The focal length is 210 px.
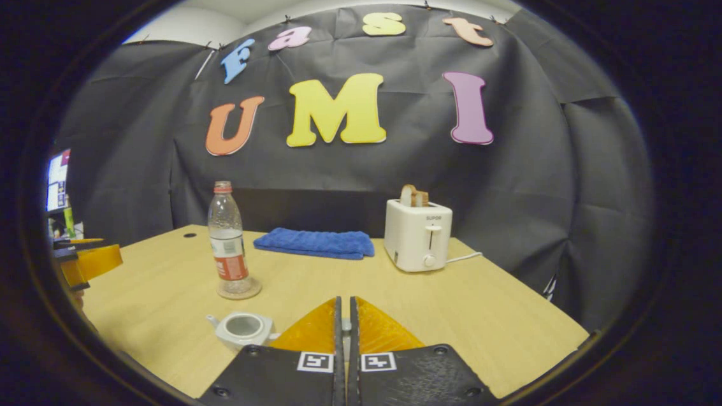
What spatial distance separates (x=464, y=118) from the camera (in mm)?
588

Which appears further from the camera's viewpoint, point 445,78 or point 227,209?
point 445,78

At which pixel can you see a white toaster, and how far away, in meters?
(417, 235), 0.448 meters

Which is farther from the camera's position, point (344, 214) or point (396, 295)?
point (344, 214)

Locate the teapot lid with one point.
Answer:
[344, 324]

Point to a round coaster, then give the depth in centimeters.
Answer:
(251, 291), 32.6 centimeters

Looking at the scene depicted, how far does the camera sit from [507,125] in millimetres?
556

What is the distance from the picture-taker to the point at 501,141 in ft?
1.88

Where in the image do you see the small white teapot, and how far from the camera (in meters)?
(243, 327), 0.173 meters

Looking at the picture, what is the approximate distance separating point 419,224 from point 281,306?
334 millimetres

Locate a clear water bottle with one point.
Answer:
(228, 241)

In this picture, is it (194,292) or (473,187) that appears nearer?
(194,292)

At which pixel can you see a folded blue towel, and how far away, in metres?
(316, 241), 0.644 metres

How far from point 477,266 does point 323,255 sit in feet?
1.40

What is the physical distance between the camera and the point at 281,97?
2.314 ft

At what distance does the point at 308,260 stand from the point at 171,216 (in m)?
0.85

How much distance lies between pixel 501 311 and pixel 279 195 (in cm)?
77.6

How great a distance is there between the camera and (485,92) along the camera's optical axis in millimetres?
551

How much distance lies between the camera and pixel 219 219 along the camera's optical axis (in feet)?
0.92

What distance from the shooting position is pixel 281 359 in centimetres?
5.5

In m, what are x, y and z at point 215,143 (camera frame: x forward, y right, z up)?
(0.727, -0.625, 0.317)

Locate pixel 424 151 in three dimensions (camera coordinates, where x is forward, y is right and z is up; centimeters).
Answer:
(64.2, 20.5, 19.2)

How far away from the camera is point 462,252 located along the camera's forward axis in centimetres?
58.9
